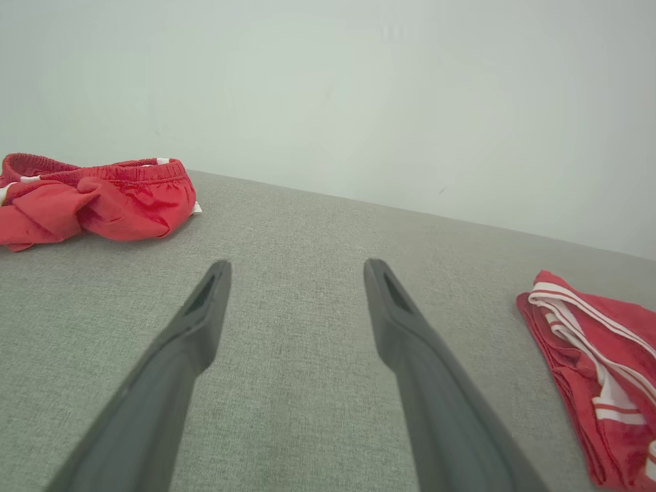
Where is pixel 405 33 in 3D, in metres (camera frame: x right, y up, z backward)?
(0.130, 0.360, -0.586)

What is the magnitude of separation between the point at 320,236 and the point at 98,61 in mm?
562

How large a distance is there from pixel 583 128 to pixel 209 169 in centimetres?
72.7

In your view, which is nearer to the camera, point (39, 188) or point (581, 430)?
point (581, 430)

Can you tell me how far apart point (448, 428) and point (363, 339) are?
19.8cm

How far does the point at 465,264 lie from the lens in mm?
387

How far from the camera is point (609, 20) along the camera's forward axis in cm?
58.9

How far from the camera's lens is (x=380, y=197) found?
0.715 m

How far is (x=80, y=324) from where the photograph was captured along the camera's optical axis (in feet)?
0.699

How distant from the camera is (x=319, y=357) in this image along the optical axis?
0.235 meters

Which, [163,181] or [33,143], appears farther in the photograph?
[33,143]

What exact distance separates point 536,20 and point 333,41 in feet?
1.105

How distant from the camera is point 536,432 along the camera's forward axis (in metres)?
0.226

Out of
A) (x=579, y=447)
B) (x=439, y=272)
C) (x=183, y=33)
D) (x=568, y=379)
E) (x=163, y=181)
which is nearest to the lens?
(x=579, y=447)

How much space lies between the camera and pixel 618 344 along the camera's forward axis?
276mm

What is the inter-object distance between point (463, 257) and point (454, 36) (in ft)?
1.371

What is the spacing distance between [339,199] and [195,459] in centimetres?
39.0

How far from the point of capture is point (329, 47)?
23.23 inches

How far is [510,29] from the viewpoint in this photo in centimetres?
59.1

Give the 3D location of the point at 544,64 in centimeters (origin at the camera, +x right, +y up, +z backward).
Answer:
(37.7, 31.6, -61.6)

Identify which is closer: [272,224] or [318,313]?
[318,313]

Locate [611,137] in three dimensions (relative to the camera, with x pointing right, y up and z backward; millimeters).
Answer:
(541, 208, -676)

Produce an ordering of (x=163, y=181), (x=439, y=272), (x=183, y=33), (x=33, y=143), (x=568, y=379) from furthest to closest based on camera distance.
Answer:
(x=33, y=143), (x=183, y=33), (x=439, y=272), (x=163, y=181), (x=568, y=379)
